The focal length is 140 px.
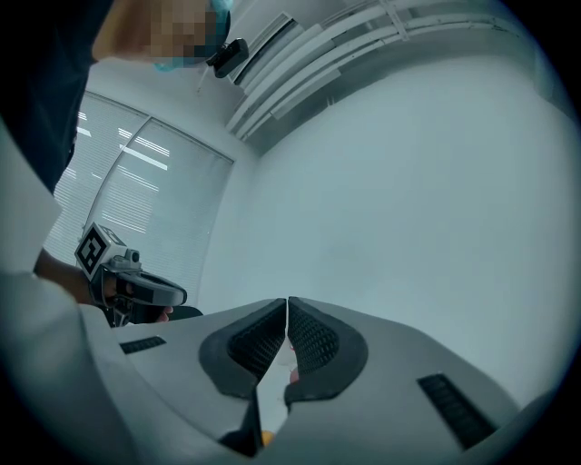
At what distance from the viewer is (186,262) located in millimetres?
1072

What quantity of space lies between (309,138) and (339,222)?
914 mm

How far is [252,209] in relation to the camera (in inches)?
52.91

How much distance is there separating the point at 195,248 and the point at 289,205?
978 millimetres

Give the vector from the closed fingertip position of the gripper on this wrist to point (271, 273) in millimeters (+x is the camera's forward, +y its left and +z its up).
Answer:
(730, 110, -220)

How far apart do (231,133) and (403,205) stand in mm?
2065

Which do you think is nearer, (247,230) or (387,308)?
(387,308)

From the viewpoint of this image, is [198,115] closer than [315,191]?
No

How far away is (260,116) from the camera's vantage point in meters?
1.317

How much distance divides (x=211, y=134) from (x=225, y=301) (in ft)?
6.238

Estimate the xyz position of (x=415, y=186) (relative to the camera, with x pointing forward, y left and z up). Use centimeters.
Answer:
(43.1, -50.9, 17.9)

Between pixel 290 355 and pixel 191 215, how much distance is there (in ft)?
4.485

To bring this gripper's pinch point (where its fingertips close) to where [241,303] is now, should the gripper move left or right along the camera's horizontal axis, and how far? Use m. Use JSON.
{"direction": "left", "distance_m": 0.376}

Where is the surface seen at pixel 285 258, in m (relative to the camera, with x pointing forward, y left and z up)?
(0.804, 0.030, -0.166)

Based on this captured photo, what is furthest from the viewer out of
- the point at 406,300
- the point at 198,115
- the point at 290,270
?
the point at 198,115

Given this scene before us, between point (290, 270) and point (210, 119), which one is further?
point (210, 119)

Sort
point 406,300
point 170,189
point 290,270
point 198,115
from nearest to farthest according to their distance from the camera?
point 406,300 → point 290,270 → point 170,189 → point 198,115

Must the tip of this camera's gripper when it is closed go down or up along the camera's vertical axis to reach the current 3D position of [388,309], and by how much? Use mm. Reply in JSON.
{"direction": "down", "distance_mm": 222}

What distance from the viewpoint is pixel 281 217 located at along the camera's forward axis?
3.157ft

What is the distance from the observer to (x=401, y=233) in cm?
43.2

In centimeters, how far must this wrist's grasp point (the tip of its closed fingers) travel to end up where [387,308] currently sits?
49.6

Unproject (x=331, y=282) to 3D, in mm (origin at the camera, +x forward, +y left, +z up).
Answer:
(562, -179, -228)

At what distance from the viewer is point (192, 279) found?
1.079 metres

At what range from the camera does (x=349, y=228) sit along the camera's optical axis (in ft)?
1.939

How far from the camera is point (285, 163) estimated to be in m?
1.217

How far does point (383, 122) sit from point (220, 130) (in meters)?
1.815

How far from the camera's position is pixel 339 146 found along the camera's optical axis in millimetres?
799
